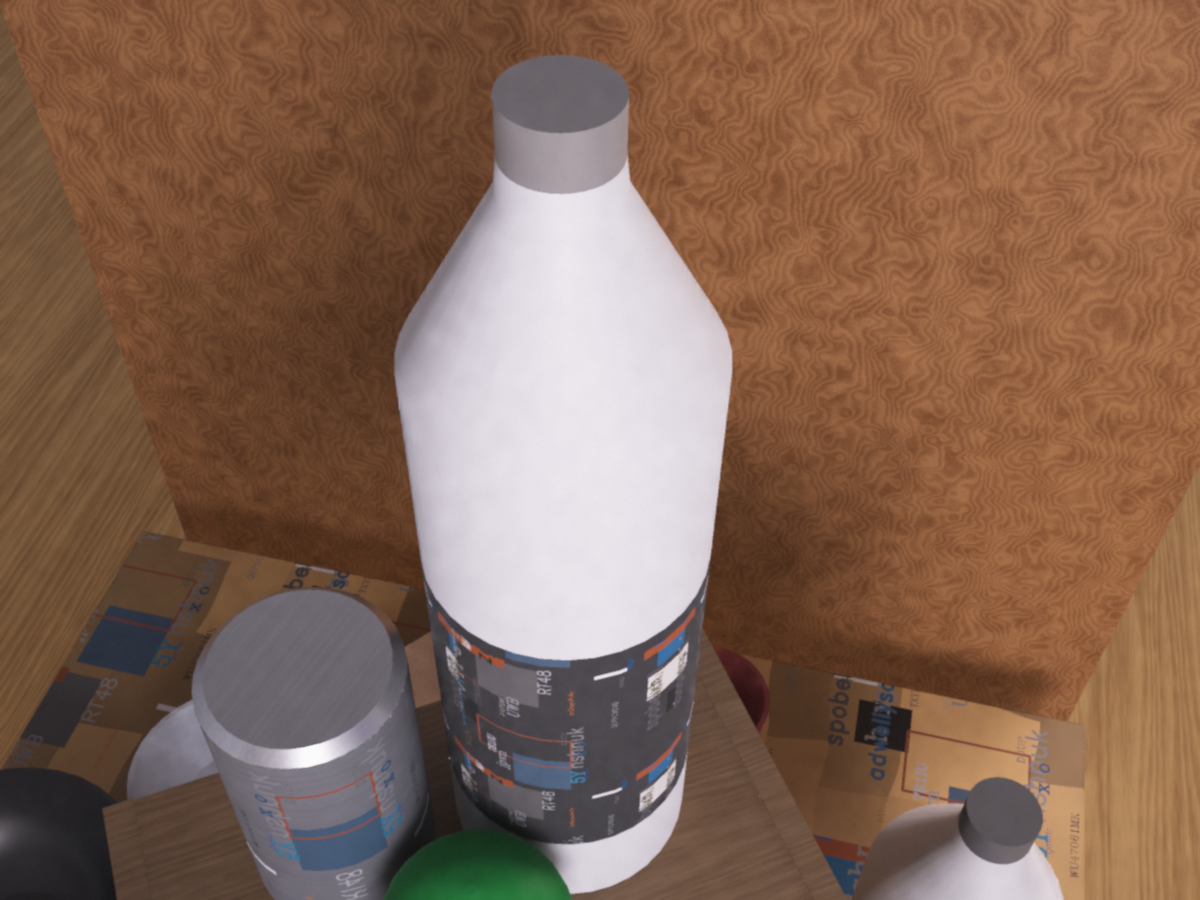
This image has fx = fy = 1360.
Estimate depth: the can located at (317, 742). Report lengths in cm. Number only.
40.1
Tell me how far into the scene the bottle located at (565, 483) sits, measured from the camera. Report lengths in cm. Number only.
32.5
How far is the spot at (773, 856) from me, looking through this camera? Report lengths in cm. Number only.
50.8
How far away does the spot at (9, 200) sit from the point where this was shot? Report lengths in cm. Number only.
253.1
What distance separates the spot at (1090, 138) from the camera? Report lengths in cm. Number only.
66.5
